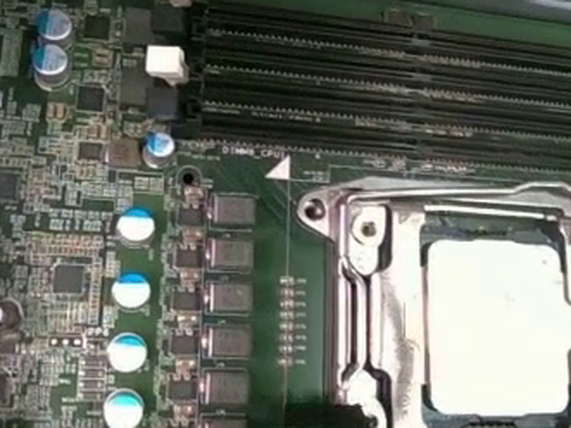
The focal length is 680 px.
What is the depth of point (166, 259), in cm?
16.6
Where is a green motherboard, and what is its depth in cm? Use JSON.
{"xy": [42, 211], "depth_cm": 16.2}
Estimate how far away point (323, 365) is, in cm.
17.0
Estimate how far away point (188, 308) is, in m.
0.16
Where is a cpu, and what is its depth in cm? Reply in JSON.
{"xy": [497, 325], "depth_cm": 17.5}
